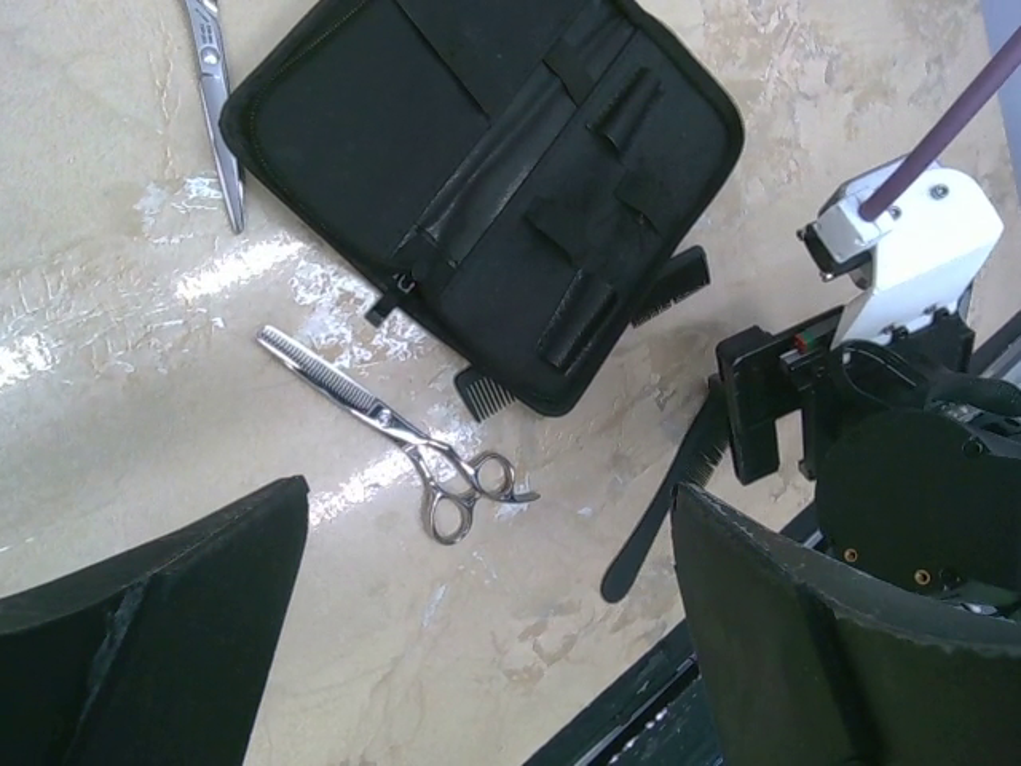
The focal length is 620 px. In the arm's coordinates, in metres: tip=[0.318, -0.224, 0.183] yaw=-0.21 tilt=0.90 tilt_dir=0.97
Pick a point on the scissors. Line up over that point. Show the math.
Scissors: at (391, 428)
Going straight down, the gripper lands at: (349, 429)
Error right in the image ≈ 0.019 m
Error up in the image ≈ 0.000 m
Image right, in the arm's axes = (cos(yaw), sin(yaw)) = (cos(-0.21), sin(-0.21)) = (0.978, -0.208)
Image up, in the arm's axes = (-sin(yaw), cos(yaw)) = (0.208, 0.978)
Move = error right × image right + error up × image up = 0.019 × (0.978, -0.208) + 0.000 × (0.208, 0.978) = (0.019, -0.004) m
Target = tip + move = (0.318, -0.224) + (0.019, -0.004) = (0.337, -0.228) m
Length of the move = √(0.019² + (-0.004)²) = 0.019 m
Lined up to begin with (within 0.02 m)? 0.019 < 0.02, so yes
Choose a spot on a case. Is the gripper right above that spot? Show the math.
Case: at (479, 176)
Going straight down, the gripper lands at: (349, 429)
Error right in the image ≈ 0.060 m
Error up in the image ≈ 0.124 m
Image right, in the arm's axes = (cos(yaw), sin(yaw)) = (cos(-0.21), sin(-0.21)) = (0.978, -0.208)
Image up, in the arm's axes = (-sin(yaw), cos(yaw)) = (0.208, 0.978)
Move = error right × image right + error up × image up = 0.060 × (0.978, -0.208) + 0.124 × (0.208, 0.978) = (0.084, 0.109) m
Target = tip + move = (0.318, -0.224) + (0.084, 0.109) = (0.402, -0.115) m
Length of the move = √(0.084² + 0.109²) = 0.138 m
Lined up (within 0.02 m)? 0.138 ≥ 0.02, so no
